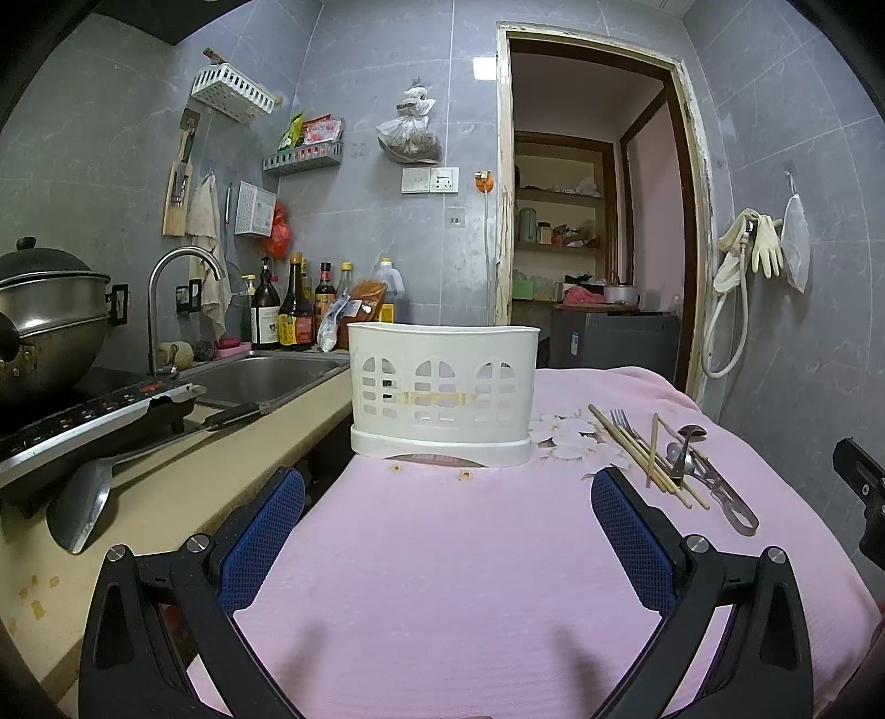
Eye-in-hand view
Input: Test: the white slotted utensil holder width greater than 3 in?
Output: yes
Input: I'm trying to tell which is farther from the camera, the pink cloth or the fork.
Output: fork
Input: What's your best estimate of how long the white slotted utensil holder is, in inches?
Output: 7.0
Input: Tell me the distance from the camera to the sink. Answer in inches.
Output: 31.2
